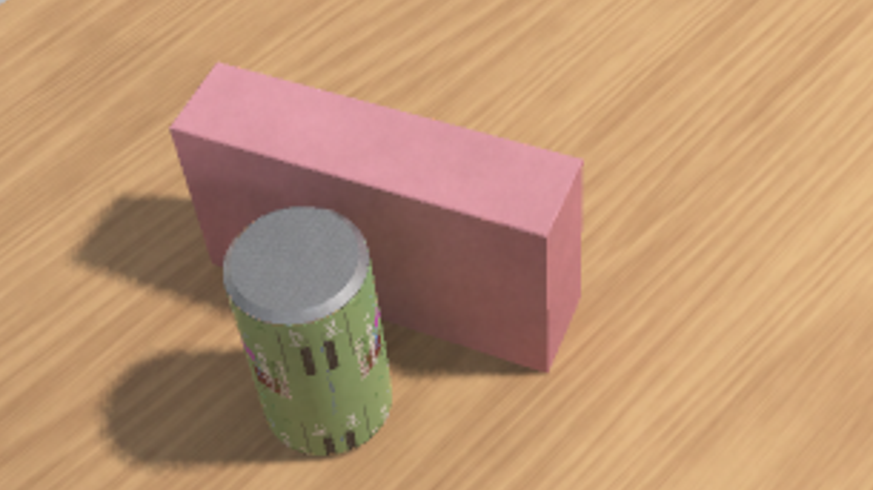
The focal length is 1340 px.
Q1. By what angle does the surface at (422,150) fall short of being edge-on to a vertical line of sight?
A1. around 90 deg

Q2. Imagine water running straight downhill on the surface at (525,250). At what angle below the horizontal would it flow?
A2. around 90 deg

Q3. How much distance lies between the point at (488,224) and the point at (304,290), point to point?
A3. around 9.1cm

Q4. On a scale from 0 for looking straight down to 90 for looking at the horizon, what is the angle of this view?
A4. around 38 deg

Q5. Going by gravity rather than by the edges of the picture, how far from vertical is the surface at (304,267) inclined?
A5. around 90 deg

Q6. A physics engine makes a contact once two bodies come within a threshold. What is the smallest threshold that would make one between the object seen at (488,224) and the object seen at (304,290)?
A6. around 2.3cm

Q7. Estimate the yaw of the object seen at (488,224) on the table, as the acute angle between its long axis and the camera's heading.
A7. around 62 deg

